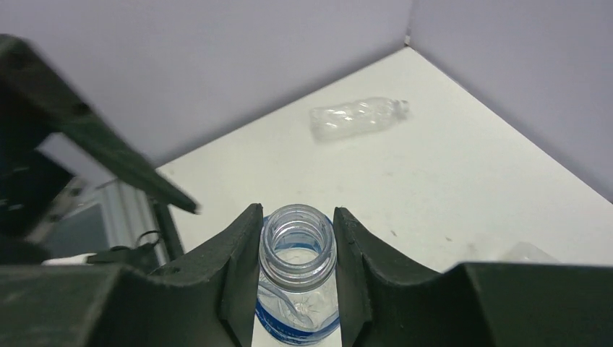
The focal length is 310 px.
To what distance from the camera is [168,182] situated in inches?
7.15

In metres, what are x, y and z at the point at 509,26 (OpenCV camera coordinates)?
(0.376, -0.268, 0.566)

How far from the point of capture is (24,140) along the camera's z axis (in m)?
0.17

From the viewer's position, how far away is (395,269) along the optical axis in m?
0.07

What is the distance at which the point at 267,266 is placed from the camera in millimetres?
141

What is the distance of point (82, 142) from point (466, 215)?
0.58 metres

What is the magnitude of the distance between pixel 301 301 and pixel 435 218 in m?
0.48

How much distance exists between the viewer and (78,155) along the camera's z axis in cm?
60.0

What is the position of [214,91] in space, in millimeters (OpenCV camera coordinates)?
(-184, -167, 640)

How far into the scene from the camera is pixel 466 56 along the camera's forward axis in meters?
0.69

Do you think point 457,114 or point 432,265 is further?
point 457,114

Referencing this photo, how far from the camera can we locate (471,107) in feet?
2.28

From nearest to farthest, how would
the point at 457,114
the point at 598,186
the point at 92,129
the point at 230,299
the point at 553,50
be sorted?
the point at 230,299 < the point at 92,129 < the point at 553,50 < the point at 598,186 < the point at 457,114

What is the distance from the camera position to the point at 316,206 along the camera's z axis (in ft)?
1.98

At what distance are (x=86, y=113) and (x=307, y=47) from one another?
22.77 inches

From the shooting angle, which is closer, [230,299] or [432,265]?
[230,299]

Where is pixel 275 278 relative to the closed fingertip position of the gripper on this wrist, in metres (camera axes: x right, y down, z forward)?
(-0.010, 0.029, -0.010)

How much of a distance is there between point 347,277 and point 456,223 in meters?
0.53

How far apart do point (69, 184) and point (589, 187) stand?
0.76m

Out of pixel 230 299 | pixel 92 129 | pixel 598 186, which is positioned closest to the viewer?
pixel 230 299

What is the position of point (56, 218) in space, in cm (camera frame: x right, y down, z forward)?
(-16.0, 2.9, 20.0)

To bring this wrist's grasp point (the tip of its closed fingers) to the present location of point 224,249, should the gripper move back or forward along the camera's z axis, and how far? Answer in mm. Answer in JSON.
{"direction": "back", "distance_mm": 58}

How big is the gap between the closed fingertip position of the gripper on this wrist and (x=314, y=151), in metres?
0.53

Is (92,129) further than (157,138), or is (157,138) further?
(157,138)

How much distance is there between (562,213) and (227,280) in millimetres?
669

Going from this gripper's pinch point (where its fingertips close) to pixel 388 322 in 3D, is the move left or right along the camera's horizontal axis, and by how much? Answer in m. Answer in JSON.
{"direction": "right", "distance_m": 0.019}

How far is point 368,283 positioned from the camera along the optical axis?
71 millimetres
